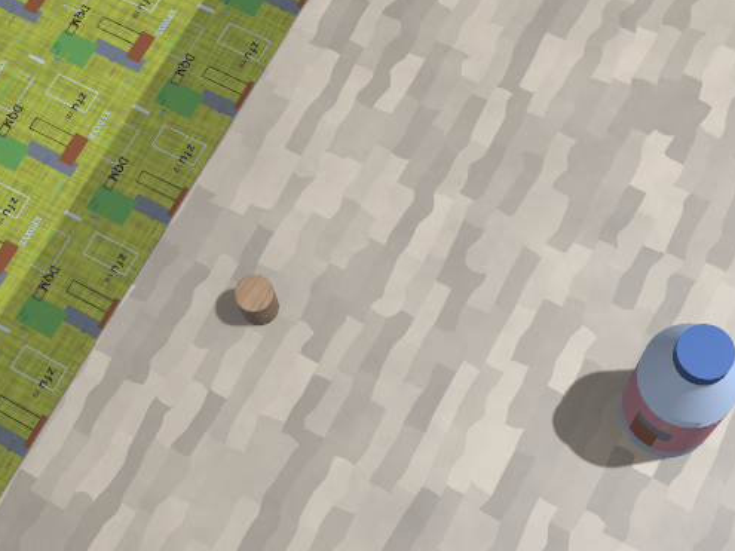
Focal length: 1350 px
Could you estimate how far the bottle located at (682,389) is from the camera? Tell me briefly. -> The depth is 72.9 centimeters.
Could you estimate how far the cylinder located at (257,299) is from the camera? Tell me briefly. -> The depth is 84.7 centimeters.
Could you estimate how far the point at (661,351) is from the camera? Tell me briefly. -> The depth is 74.1 centimeters.
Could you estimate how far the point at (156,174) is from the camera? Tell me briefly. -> The depth is 159.9 centimeters.
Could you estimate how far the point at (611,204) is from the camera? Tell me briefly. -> The depth is 88.7 centimeters.
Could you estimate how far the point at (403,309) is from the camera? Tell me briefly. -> The depth is 87.2 centimeters.
